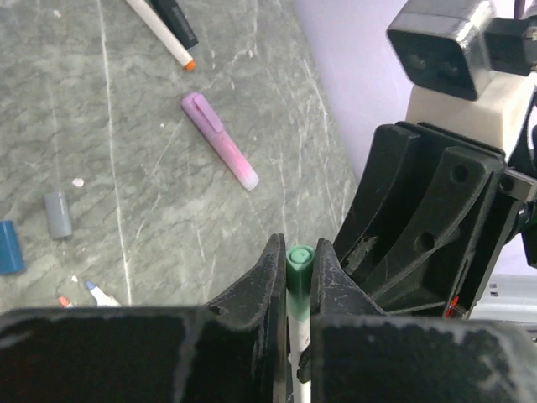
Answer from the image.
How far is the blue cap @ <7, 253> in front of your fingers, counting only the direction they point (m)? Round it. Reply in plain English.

In the gripper's forward direction, the gap from the tips to the blue cap @ <7, 253> measures 0.03 m.

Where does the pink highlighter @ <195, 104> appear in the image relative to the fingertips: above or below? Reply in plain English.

The pink highlighter @ <195, 104> appears above the fingertips in the image.

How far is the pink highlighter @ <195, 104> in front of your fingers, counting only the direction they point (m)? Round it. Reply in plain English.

In the gripper's forward direction, the gap from the tips to the pink highlighter @ <195, 104> measures 0.22 m.

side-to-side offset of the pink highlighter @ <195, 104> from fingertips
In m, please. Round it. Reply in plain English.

Taken left-right from the claw, the pink highlighter @ <195, 104> is located 0.12 m left.

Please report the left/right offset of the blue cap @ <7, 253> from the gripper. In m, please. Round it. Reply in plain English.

Relative to the jaws, the side-to-side position of the blue cap @ <7, 253> is 0.18 m left.

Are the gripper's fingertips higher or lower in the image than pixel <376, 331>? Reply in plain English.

In the image, the gripper's fingertips appear higher than pixel <376, 331>.

